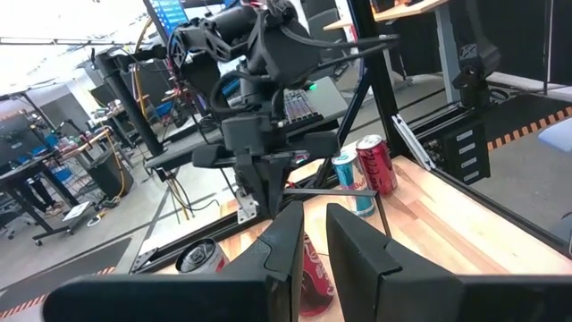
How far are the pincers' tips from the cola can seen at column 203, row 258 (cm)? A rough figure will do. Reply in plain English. 27 cm in a straight line.
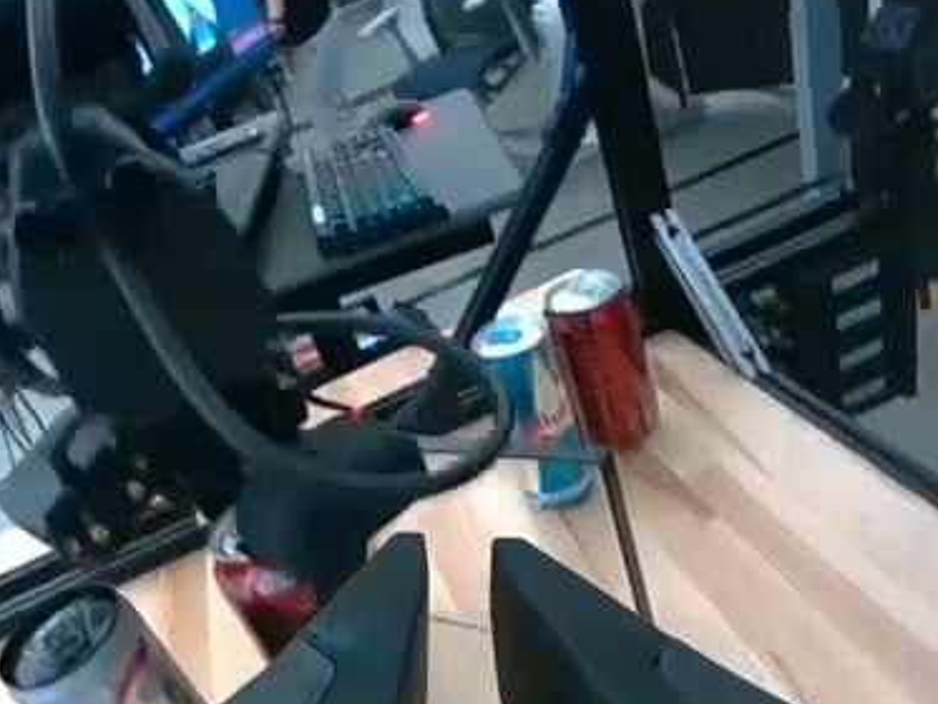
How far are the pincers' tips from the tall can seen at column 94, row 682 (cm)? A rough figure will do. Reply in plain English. 25 cm in a straight line.
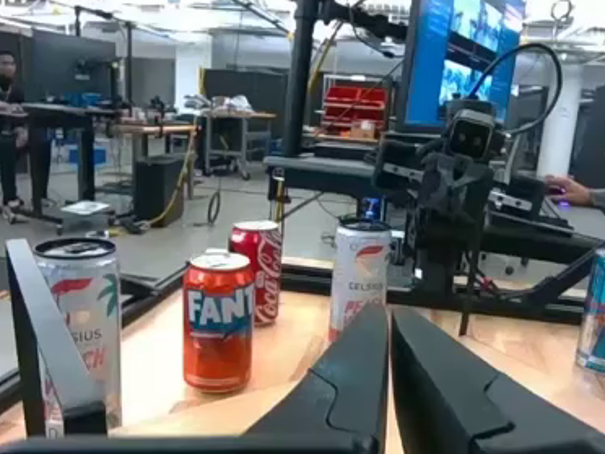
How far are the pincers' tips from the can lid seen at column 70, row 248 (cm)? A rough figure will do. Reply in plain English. 33 cm in a straight line.
